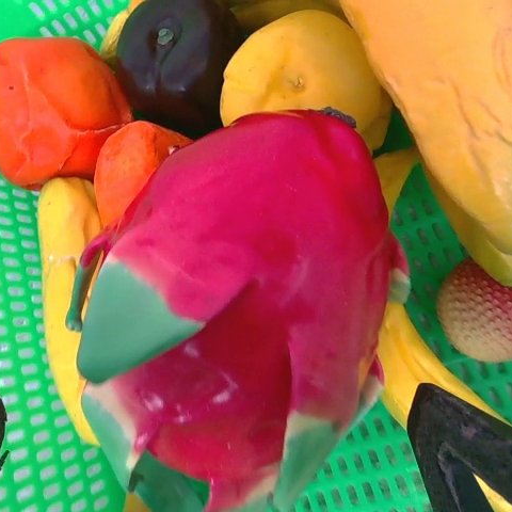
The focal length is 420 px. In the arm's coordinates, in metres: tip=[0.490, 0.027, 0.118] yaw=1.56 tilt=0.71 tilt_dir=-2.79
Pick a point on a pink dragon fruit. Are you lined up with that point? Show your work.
Pink dragon fruit: at (258, 299)
Spot straight below the gripper: (215, 404)
Gap right in the image: about 0.013 m
Gap up in the image: about 0.025 m
Image right, in the arm's axes = (cos(yaw), sin(yaw)) = (cos(1.56), sin(1.56)) = (0.011, 1.000)
Image up, in the arm's axes = (-sin(yaw), cos(yaw)) = (-1.000, 0.011)
Move = gap right * image right + gap up * image up = 0.013 * (0.011, 1.000) + 0.025 * (-1.000, 0.011) = (-0.025, 0.013) m
Target = tip + move = (0.490, 0.027) + (-0.025, 0.013) = (0.465, 0.040) m
Length of the move = sqrt((-0.025)^2 + 0.013^2) = 0.028 m
Lined up (within 0.02 m)? 0.028 >= 0.02, so no
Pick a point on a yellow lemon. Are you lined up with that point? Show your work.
Yellow lemon: at (307, 70)
Spot straight below the gripper: (215, 404)
Gap right in the image: about 0.026 m
Gap up in the image: about 0.107 m
Image right, in the arm's axes = (cos(yaw), sin(yaw)) = (cos(1.56), sin(1.56)) = (0.011, 1.000)
Image up, in the arm's axes = (-sin(yaw), cos(yaw)) = (-1.000, 0.011)
Move = gap right * image right + gap up * image up = 0.026 * (0.011, 1.000) + 0.107 * (-1.000, 0.011) = (-0.107, 0.027) m
Target = tip + move = (0.490, 0.027) + (-0.107, 0.027) = (0.383, 0.054) m
Length of the move = sqrt((-0.107)^2 + 0.027^2) = 0.110 m
Lined up (within 0.02 m)? 0.110 >= 0.02, so no
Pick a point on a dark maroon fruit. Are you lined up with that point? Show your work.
Dark maroon fruit: at (173, 48)
Spot straight below the gripper: (215, 404)
Gap right in the image: about -0.028 m
Gap up in the image: about 0.138 m
Image right, in the arm's axes = (cos(yaw), sin(yaw)) = (cos(1.56), sin(1.56)) = (0.011, 1.000)
Image up, in the arm's axes = (-sin(yaw), cos(yaw)) = (-1.000, 0.011)
Move = gap right * image right + gap up * image up = -0.028 * (0.011, 1.000) + 0.138 * (-1.000, 0.011) = (-0.138, -0.026) m
Target = tip + move = (0.490, 0.027) + (-0.138, -0.026) = (0.352, 0.001) m
Length of the move = sqrt((-0.138)^2 + (-0.026)^2) = 0.140 m
Lined up (within 0.02 m)? 0.140 >= 0.02, so no
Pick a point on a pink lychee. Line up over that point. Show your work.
Pink lychee: at (493, 309)
Spot straight below the gripper: (215, 404)
Gap right in the image: about 0.081 m
Gap up in the image: about 0.025 m
Image right, in the arm's axes = (cos(yaw), sin(yaw)) = (cos(1.56), sin(1.56)) = (0.011, 1.000)
Image up, in the arm's axes = (-sin(yaw), cos(yaw)) = (-1.000, 0.011)
Move = gap right * image right + gap up * image up = 0.081 * (0.011, 1.000) + 0.025 * (-1.000, 0.011) = (-0.024, 0.081) m
Target = tip + move = (0.490, 0.027) + (-0.024, 0.081) = (0.466, 0.108) m
Length of the move = sqrt((-0.024)^2 + 0.081^2) = 0.084 m
Lined up before the move (within 0.02 m)? 0.084 >= 0.02, so no
